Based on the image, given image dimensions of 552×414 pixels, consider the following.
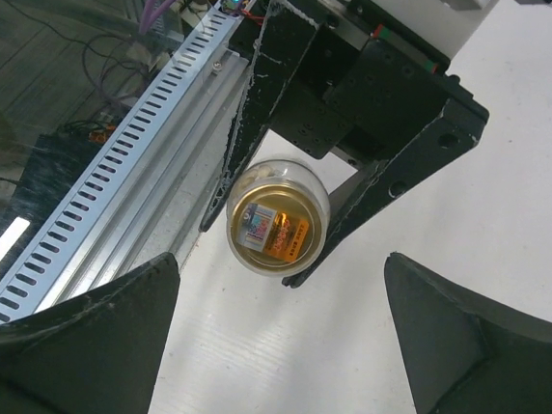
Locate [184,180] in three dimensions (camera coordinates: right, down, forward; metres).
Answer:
(-0.088, -0.025, 0.368)

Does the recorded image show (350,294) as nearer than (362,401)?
No

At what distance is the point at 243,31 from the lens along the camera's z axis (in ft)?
1.494

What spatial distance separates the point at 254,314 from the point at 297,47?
0.754 ft

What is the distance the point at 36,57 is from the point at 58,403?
17.77 inches

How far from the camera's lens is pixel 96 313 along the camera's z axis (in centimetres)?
8.8

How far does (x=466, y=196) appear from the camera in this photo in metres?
0.397

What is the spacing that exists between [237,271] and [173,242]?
64 millimetres

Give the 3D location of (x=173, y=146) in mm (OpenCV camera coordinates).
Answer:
(-103, -61, 384)

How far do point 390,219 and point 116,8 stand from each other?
1.330 ft

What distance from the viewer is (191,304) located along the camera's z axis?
1.041ft

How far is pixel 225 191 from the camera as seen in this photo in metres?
0.191

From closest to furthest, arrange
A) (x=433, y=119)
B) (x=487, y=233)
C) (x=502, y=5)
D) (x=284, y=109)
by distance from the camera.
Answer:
(x=433, y=119) < (x=284, y=109) < (x=487, y=233) < (x=502, y=5)

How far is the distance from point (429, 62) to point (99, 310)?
15.1cm

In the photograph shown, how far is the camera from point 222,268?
33.3 cm

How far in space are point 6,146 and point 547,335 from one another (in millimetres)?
434

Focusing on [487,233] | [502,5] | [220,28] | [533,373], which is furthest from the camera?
[502,5]

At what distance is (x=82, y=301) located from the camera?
0.313ft

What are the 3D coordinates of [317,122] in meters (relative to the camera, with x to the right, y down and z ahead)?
(0.023, -0.047, 0.208)

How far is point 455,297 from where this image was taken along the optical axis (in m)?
0.096

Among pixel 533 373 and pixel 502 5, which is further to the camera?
pixel 502 5

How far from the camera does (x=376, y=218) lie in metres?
0.373

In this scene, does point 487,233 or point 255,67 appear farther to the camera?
point 487,233
